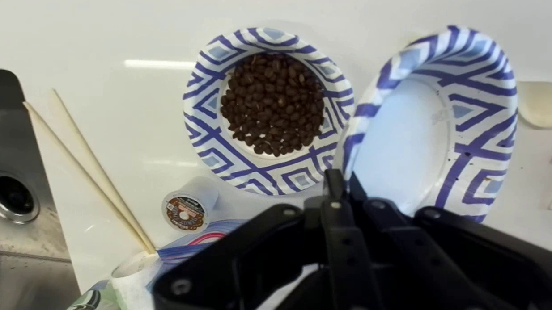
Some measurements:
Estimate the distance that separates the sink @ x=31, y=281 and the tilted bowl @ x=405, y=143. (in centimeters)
80.3
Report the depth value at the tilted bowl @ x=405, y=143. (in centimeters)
19.9
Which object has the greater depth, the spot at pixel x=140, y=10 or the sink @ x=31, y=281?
sink @ x=31, y=281
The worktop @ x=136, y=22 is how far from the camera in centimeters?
30.6
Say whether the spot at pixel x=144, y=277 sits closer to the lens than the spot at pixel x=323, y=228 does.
no
